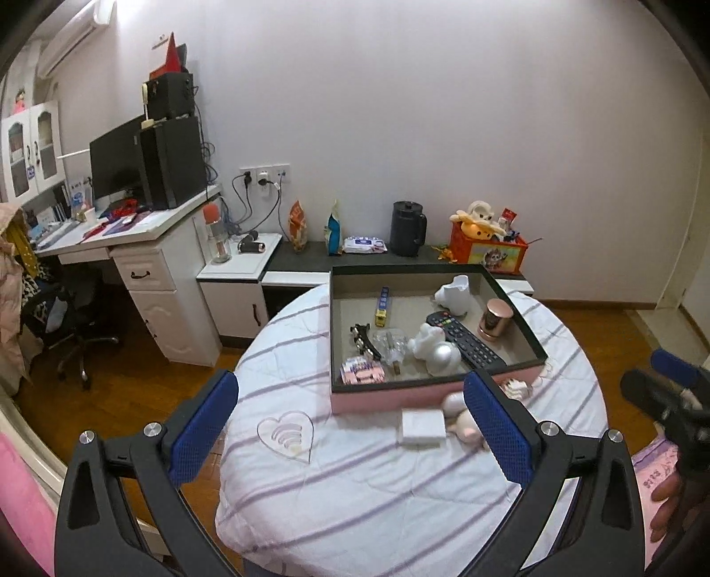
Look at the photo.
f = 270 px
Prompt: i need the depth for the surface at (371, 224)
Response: approx. 50 in

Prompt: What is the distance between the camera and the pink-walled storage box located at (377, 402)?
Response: approx. 11 in

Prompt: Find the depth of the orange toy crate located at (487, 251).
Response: approx. 41 in

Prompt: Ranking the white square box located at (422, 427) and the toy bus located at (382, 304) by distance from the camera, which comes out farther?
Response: the toy bus

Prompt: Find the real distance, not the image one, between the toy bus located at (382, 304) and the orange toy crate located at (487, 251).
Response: approx. 34 in

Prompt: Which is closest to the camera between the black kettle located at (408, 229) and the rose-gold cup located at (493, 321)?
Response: the rose-gold cup

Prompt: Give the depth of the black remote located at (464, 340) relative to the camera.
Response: approx. 14 in

